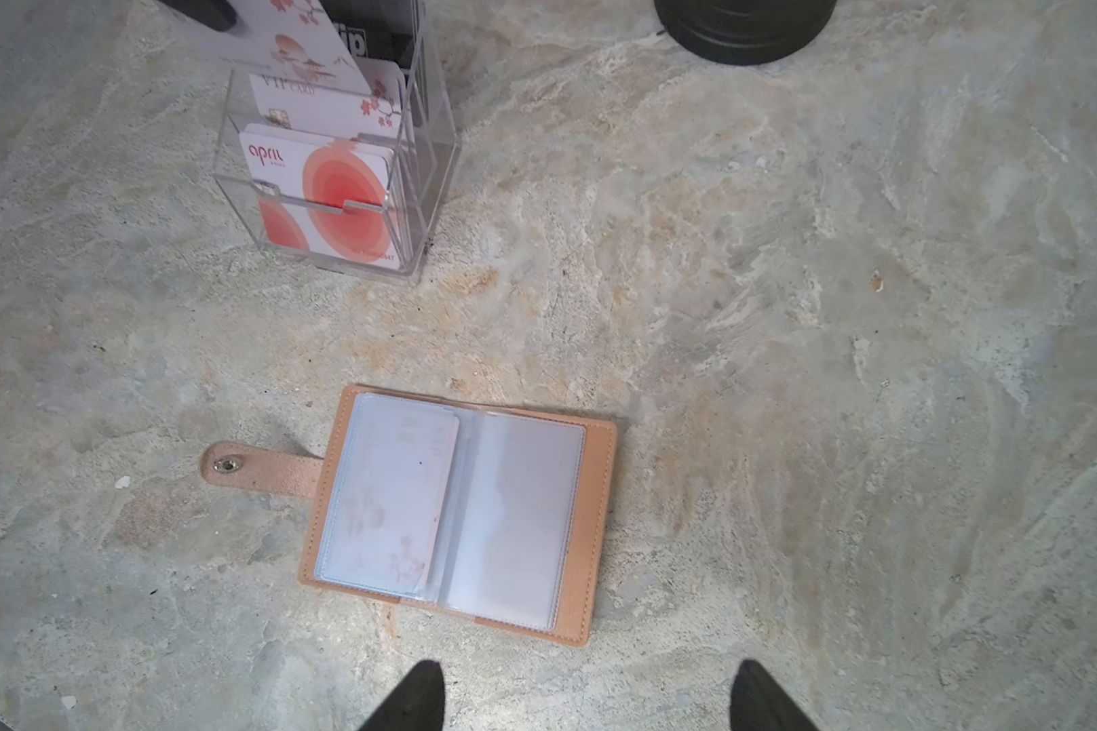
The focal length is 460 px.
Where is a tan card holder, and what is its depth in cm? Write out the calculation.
Position in the image: (459, 495)
Opposite edges: (202, 477), (603, 535)
Apparent size = √((603 − 202)² + (535 − 477)²) = 405 px
Real size ≈ 23.4 cm
Depth = focal length × real size / apparent size = 460 × 23.4 / 405 = 26.6 cm
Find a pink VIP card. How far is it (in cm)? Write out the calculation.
Position in the image: (323, 170)
Opposite edges: (311, 251), (331, 138)
Apparent size = √((331 − 311)² + (251 − 138)²) = 115 px
Real size ≈ 6.3 cm
Depth = focal length × real size / apparent size = 460 × 6.3 / 115 = 25.2 cm
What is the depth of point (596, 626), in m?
0.237
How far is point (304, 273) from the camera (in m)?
0.287
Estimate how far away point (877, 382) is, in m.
0.249
